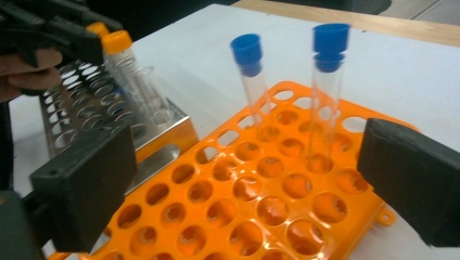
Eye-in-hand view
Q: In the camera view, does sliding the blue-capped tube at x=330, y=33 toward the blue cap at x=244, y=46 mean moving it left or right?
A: Left.
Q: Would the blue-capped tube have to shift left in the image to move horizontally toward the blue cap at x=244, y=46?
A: Yes.
